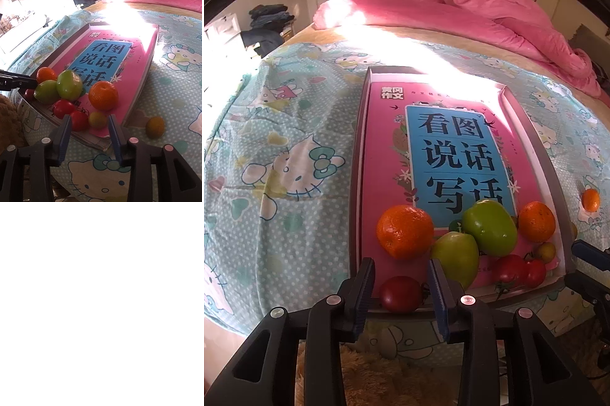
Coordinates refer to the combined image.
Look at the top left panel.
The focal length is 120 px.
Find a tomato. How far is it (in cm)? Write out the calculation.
Pixel: (79, 120)
Edge pixels: (78, 110), (81, 131)
Size in pixels = sqrt((81 - 78)^2 + (131 - 110)^2) = 21 px
Real size ≈ 2.7 cm
Depth = focal length * real size / size in pixels = 120 * 2.7 / 21 = 15.4 cm
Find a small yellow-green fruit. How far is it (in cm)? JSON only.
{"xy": [97, 119], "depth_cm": 14.5}
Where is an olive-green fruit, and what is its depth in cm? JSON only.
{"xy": [155, 127], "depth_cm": 12.3}
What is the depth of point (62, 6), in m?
1.241
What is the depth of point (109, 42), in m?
0.286
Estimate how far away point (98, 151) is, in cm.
14.1
